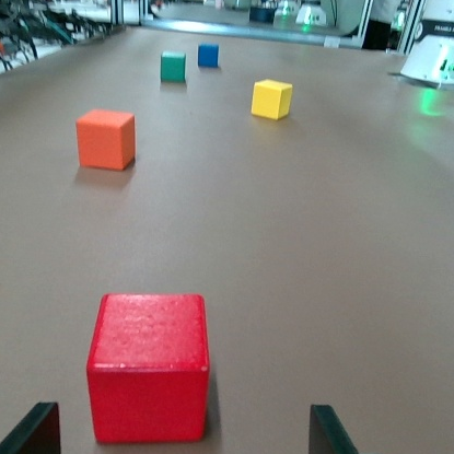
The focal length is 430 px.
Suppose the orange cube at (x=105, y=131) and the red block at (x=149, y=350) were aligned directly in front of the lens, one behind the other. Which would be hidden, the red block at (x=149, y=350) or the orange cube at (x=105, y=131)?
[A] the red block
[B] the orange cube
B
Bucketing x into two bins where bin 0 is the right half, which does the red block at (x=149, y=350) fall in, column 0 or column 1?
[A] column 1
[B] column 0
A
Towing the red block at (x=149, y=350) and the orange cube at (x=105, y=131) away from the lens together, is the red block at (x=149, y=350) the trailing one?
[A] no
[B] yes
B
